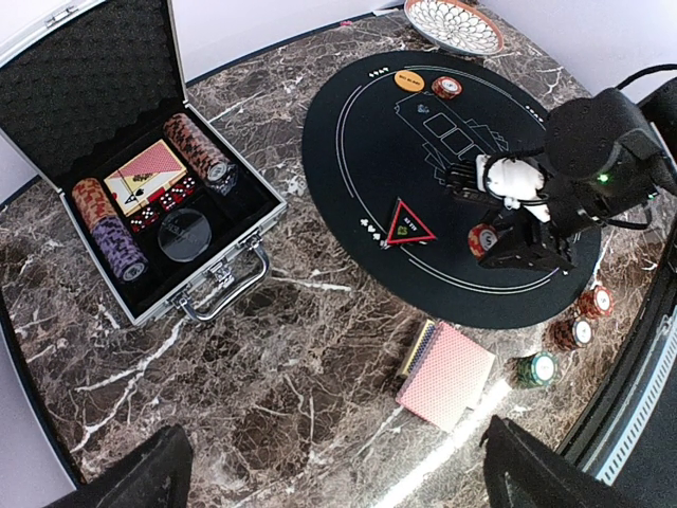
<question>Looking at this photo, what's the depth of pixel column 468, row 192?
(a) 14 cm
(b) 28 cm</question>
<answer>b</answer>
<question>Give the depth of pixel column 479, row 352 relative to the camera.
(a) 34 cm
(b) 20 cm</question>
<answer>a</answer>
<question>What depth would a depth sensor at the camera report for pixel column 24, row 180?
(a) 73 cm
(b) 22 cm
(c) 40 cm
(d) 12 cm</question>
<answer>c</answer>
